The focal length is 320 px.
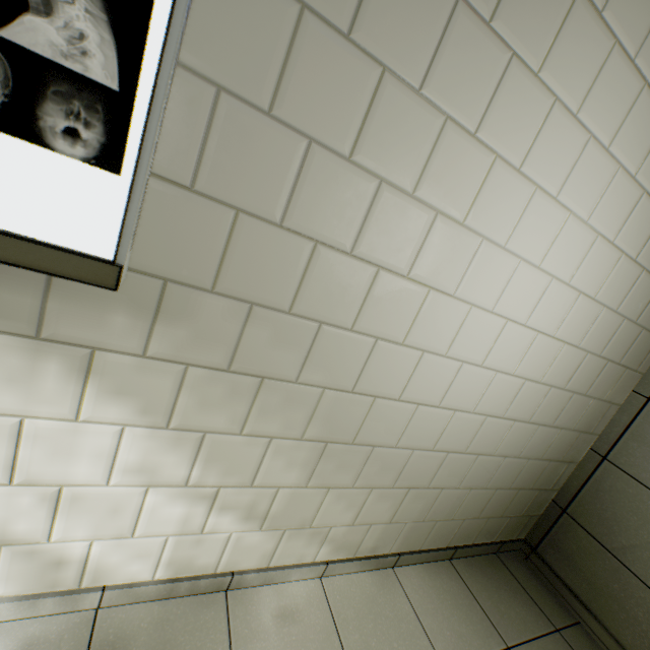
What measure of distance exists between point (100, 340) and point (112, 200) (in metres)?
0.41

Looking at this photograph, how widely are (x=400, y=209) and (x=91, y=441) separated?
1.23 m

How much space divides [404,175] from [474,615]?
238cm

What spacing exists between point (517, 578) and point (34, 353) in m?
3.05

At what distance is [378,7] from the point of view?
83 centimetres

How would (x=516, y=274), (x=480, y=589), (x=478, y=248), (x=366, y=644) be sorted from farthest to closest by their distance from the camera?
(x=480, y=589), (x=366, y=644), (x=516, y=274), (x=478, y=248)

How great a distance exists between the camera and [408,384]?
55.6 inches

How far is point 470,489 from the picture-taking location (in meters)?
1.95

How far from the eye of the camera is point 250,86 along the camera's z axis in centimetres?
80

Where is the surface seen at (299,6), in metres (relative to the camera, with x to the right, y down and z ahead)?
(-0.06, -0.76, 0.77)

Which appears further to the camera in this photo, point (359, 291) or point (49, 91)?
point (359, 291)

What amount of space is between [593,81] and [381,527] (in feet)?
7.08

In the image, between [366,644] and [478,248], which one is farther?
[366,644]

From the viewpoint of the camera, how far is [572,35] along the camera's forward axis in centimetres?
105

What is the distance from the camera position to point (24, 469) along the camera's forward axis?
974 millimetres

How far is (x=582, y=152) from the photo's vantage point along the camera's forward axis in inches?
49.2

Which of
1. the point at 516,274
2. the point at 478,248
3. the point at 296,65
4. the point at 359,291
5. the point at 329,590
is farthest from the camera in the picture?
the point at 329,590

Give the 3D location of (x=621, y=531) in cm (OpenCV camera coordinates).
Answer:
(189, 132, 207)

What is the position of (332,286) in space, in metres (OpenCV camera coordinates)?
(0.03, -0.13, 1.10)

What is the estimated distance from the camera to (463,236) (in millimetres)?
1205

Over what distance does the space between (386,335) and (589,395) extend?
1643mm

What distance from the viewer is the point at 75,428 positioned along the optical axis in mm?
979

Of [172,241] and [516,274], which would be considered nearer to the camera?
[172,241]
